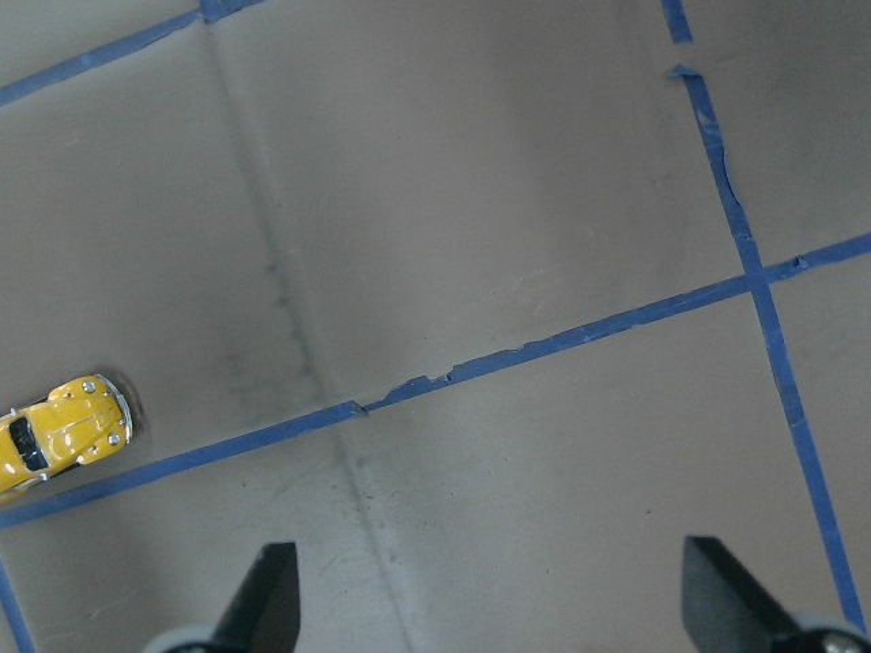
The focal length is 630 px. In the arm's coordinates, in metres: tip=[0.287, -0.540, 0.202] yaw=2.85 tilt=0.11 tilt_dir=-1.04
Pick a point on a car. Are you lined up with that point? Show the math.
Car: pixel (79, 425)
Where the gripper would land: (489, 420)
Offset right in the image ≈ -0.226 m
Offset up in the image ≈ 0.003 m
Image right, in the arm's axes = (cos(yaw), sin(yaw)) = (cos(2.85), sin(2.85)) = (-0.958, 0.287)
Image up, in the arm's axes = (-sin(yaw), cos(yaw)) = (-0.287, -0.958)
Move = offset right * image right + offset up * image up = -0.226 * (-0.958, 0.287) + 0.003 * (-0.287, -0.958) = (0.216, -0.068) m
New position = tip + move = (0.287, -0.540) + (0.216, -0.068) = (0.503, -0.608) m
Distance to move = sqrt(0.216^2 + (-0.068)^2) = 0.226 m
Lined up (within 0.02 m)? 0.226 >= 0.02, so no
